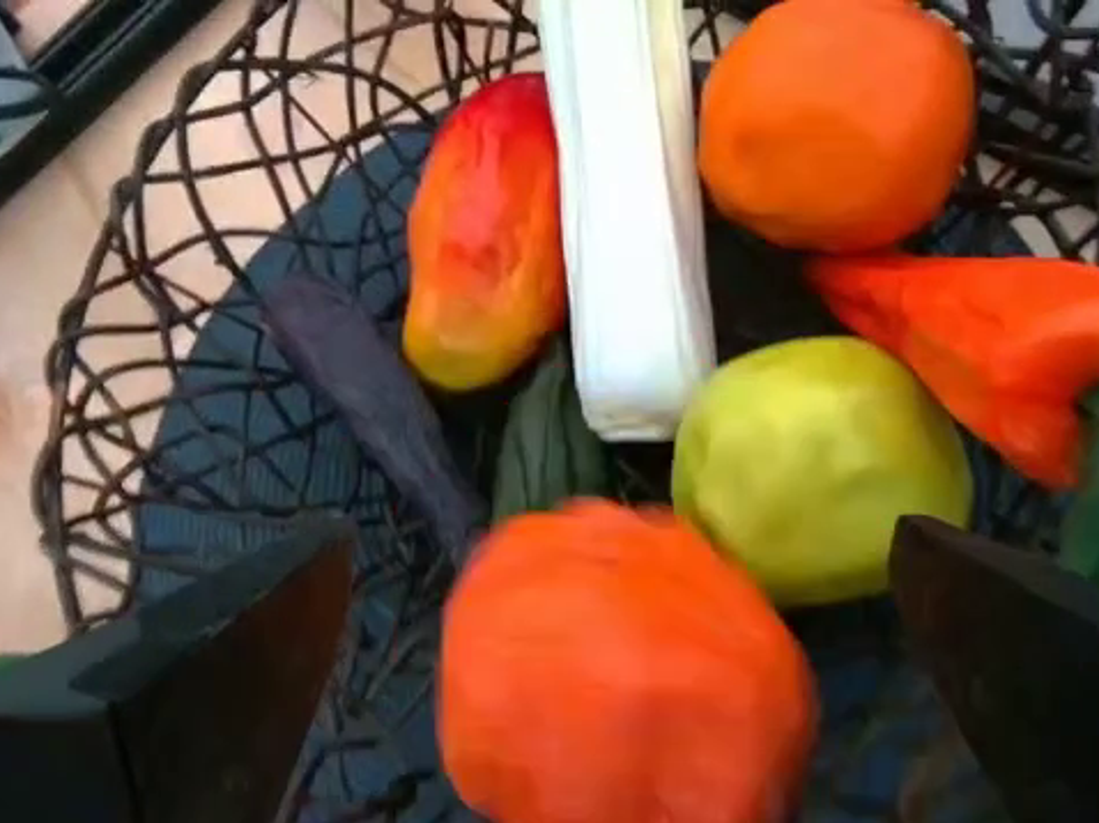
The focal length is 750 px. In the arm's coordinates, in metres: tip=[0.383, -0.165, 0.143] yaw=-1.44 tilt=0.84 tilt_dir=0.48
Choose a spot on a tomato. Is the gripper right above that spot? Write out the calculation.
Tomato: pixel (628, 667)
Spot straight below the gripper: (678, 594)
Offset right in the picture ≈ -0.009 m
Offset up in the picture ≈ -0.013 m
Picture right, in the arm's axes = (cos(yaw), sin(yaw)) = (cos(-1.44), sin(-1.44)) = (0.130, -0.991)
Picture up, in the arm's axes = (-sin(yaw), cos(yaw)) = (0.991, 0.130)
Move = offset right × picture right + offset up × picture up = -0.009 × (0.130, -0.991) + (-0.013) × (0.991, 0.130) = (-0.014, 0.007) m
New position = tip + move = (0.383, -0.165) + (-0.014, 0.007) = (0.369, -0.158) m
Distance to move = √((-0.014)² + 0.007²) = 0.016 m
Lined up (within 0.02 m)? 0.016 < 0.02, so yes
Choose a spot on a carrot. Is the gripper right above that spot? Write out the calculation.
Carrot: pixel (1005, 334)
Spot straight below the gripper: (678, 594)
Offset right in the picture ≈ 0.067 m
Offset up in the picture ≈ 0.046 m
Picture right, in the arm's axes = (cos(yaw), sin(yaw)) = (cos(-1.44), sin(-1.44)) = (0.130, -0.991)
Picture up, in the arm's axes = (-sin(yaw), cos(yaw)) = (0.991, 0.130)
Move = offset right × picture right + offset up × picture up = 0.067 × (0.130, -0.991) + 0.046 × (0.991, 0.130) = (0.054, -0.060) m
New position = tip + move = (0.383, -0.165) + (0.054, -0.060) = (0.437, -0.225) m
Distance to move = √(0.054² + (-0.060)²) = 0.081 m
Lined up (within 0.02 m)? 0.081 ≥ 0.02, so no
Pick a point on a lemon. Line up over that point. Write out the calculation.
Lemon: pixel (817, 470)
Spot straight below the gripper: (678, 594)
Offset right in the picture ≈ 0.029 m
Offset up in the picture ≈ 0.030 m
Picture right, in the arm's axes = (cos(yaw), sin(yaw)) = (cos(-1.44), sin(-1.44)) = (0.130, -0.991)
Picture up, in the arm's axes = (-sin(yaw), cos(yaw)) = (0.991, 0.130)
Move = offset right × picture right + offset up × picture up = 0.029 × (0.130, -0.991) + 0.030 × (0.991, 0.130) = (0.034, -0.025) m
New position = tip + move = (0.383, -0.165) + (0.034, -0.025) = (0.417, -0.190) m
Distance to move = √(0.034² + (-0.025)²) = 0.042 m
Lined up before moving (within 0.02 m)? 0.042 ≥ 0.02, so no
